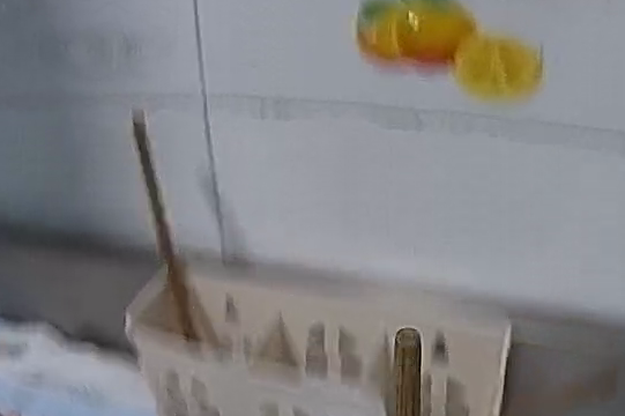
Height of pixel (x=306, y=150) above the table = 7.5 inches
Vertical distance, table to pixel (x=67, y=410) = 0.0 inches
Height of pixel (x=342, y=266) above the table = 4.5 inches
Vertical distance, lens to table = 14.1 inches
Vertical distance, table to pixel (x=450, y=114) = 8.7 inches
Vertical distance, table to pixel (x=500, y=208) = 6.6 inches
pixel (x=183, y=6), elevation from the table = 11.0 inches
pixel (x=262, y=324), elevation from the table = 4.5 inches
